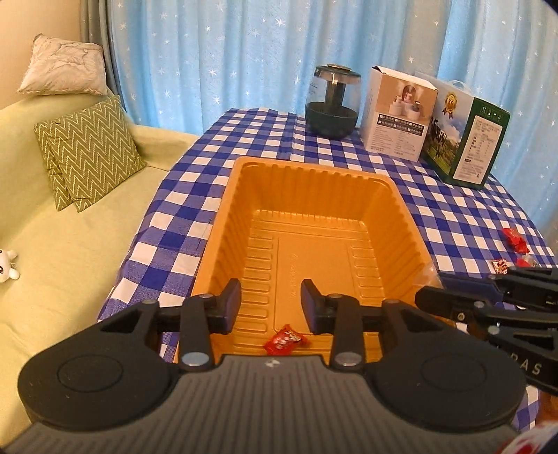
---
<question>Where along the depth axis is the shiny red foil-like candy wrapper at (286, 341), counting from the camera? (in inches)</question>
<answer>8.1 inches.</answer>
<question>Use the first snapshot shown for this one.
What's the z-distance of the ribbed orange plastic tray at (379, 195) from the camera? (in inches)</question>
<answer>13.0 inches.</answer>
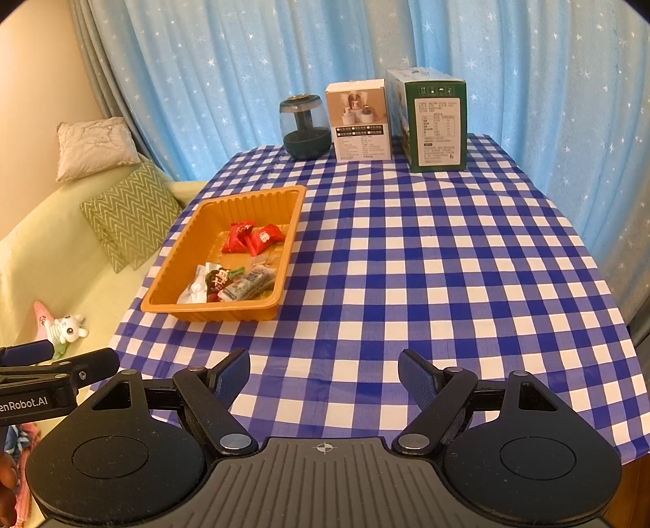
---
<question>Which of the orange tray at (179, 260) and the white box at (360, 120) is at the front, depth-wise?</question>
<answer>The orange tray.</answer>
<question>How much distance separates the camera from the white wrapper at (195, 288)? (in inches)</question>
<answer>17.0 inches.</answer>
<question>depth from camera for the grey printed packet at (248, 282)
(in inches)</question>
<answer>16.2 inches.</answer>
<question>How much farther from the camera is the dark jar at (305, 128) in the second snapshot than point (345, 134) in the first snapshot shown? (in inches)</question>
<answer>6.0 inches.</answer>
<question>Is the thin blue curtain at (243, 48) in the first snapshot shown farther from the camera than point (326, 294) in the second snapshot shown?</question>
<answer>Yes.</answer>
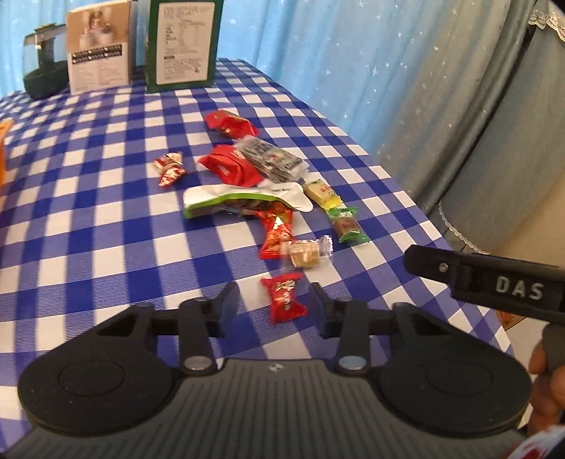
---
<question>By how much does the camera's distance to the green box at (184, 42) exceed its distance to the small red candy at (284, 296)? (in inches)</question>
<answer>6.8 inches.</answer>
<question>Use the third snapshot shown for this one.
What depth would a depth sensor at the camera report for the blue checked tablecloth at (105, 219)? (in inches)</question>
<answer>8.2 inches.</answer>
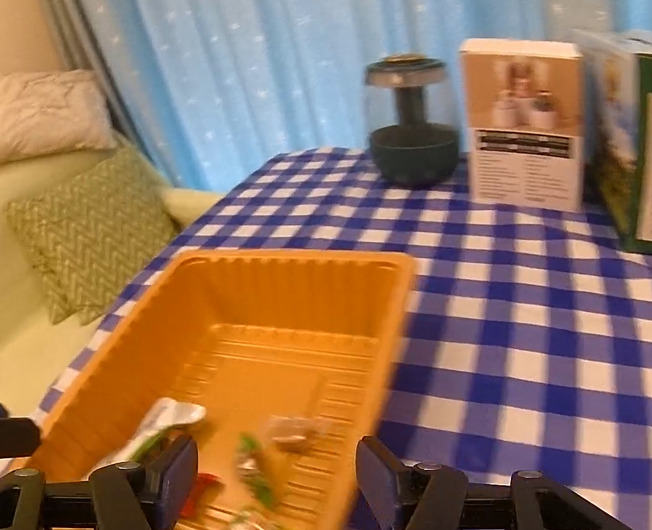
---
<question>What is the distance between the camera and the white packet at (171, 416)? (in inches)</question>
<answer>11.9 inches.</answer>
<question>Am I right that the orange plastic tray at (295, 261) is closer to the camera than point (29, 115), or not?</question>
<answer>Yes.</answer>
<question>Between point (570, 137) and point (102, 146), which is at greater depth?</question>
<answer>Point (102, 146).</answer>
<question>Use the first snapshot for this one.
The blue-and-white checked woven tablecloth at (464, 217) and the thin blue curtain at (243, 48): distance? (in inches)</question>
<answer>33.4 inches.</answer>
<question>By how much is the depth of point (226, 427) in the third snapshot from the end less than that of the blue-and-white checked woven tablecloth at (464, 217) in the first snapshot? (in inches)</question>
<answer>12.7 inches.</answer>
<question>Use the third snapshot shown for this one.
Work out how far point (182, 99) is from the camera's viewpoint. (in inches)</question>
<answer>14.8 inches.</answer>
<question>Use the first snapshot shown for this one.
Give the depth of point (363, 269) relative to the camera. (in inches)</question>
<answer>11.5 inches.</answer>
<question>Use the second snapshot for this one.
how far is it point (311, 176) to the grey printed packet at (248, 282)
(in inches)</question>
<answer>14.4 inches.</answer>
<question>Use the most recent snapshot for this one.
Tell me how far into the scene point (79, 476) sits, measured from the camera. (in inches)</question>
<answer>10.2 inches.</answer>
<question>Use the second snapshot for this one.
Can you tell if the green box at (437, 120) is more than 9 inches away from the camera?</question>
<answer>Yes.</answer>
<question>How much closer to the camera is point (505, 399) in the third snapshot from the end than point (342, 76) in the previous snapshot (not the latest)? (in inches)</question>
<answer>26.7 inches.</answer>
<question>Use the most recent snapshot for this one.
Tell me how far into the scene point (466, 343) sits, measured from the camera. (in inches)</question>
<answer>13.5 inches.</answer>
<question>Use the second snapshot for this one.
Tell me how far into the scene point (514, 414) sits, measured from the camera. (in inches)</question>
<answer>2.4 inches.</answer>
